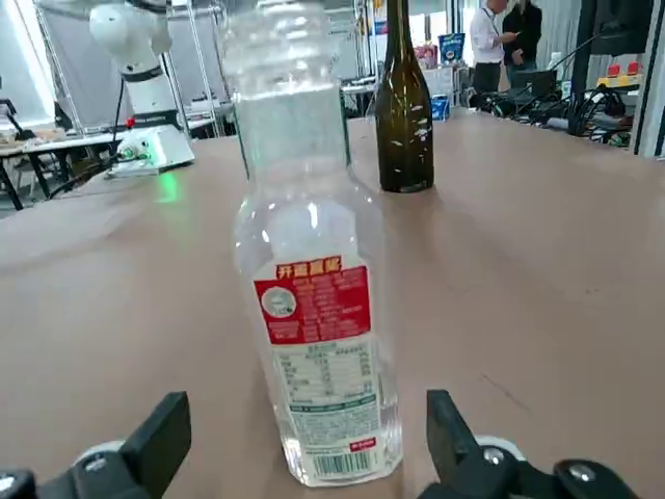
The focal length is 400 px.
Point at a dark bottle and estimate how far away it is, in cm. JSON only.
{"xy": [402, 113], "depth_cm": 57.9}
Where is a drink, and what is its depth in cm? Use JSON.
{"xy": [308, 224], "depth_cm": 14.0}
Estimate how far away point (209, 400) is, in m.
0.26
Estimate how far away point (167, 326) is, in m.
0.34
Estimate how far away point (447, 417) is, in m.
0.12
